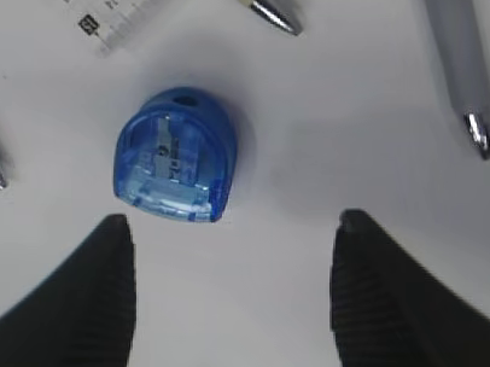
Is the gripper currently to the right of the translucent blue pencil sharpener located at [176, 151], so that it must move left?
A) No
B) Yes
B)
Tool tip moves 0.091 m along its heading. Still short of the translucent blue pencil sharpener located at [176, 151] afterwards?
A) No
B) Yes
A)
